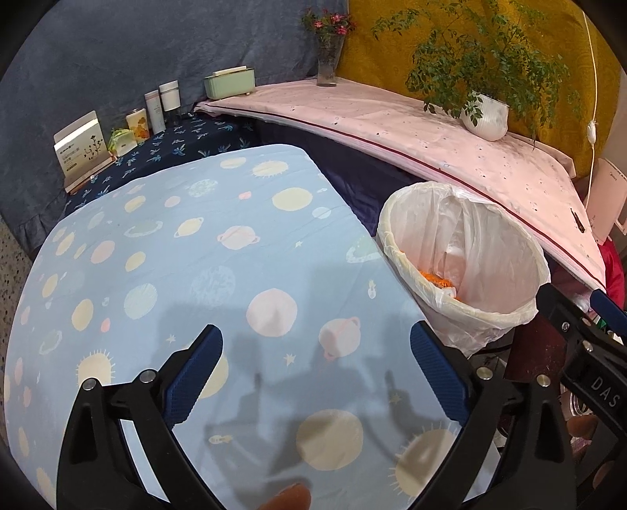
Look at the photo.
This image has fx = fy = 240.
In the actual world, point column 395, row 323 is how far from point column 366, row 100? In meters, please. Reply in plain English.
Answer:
A straight line from point column 395, row 323 to point column 366, row 100 would be 0.777m long.
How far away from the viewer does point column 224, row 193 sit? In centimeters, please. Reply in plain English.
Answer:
Point column 224, row 193 sits 34.1cm from the camera.
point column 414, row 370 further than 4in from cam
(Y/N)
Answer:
Y.
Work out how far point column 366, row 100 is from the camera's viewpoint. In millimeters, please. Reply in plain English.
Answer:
Seen from the camera, point column 366, row 100 lies at a depth of 694mm.
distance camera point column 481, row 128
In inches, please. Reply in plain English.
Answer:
Point column 481, row 128 is at a depth of 20.2in.
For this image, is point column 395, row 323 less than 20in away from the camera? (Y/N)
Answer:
Y.
